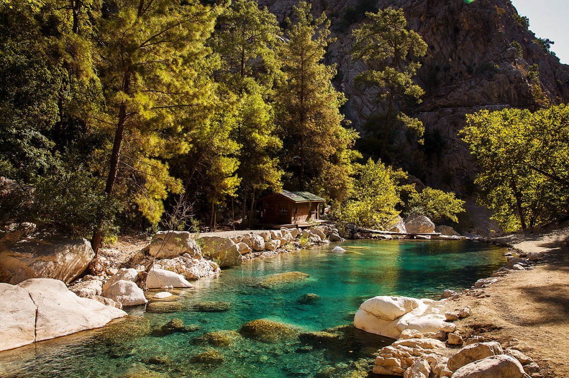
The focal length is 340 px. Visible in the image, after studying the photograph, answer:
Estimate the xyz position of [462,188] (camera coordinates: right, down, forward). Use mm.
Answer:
(21067, -84, 39906)

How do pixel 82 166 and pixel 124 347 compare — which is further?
pixel 82 166

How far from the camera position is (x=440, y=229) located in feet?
93.6

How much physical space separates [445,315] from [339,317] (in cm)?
245

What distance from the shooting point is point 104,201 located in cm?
988

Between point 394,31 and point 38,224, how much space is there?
3319cm

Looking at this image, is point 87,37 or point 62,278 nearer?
point 62,278

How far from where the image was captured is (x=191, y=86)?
10.9 metres

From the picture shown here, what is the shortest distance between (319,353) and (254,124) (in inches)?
687

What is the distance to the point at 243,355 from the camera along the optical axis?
19.8 ft

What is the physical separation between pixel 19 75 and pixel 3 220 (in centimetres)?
567

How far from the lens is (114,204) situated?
1009 centimetres

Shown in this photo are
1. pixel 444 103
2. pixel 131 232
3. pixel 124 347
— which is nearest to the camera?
pixel 124 347

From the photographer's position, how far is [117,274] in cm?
977

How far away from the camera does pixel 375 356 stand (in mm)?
5918

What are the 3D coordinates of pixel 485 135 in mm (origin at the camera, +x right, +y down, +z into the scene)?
(11893, -3152, 19875)

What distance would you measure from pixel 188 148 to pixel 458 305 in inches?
367

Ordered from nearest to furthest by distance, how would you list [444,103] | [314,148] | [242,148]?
[242,148] < [314,148] < [444,103]

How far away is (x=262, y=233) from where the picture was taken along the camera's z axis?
18.1 metres

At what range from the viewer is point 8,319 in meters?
6.11

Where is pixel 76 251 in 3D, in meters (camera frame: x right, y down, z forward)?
(-5.63, 1.68, 9.09)

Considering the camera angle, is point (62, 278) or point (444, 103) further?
point (444, 103)

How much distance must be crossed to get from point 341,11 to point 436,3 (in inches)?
575
